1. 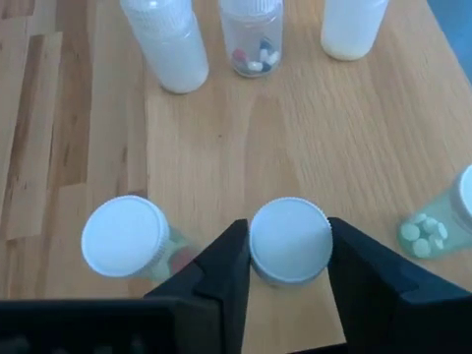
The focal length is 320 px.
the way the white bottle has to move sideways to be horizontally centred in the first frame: right.
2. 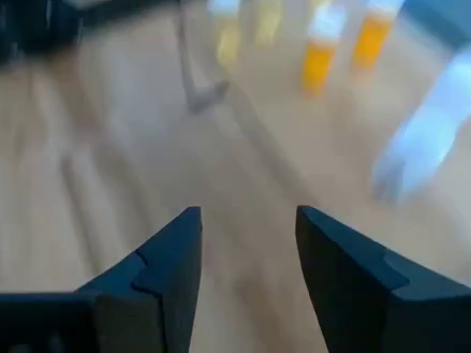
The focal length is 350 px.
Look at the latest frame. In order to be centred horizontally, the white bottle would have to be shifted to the left.
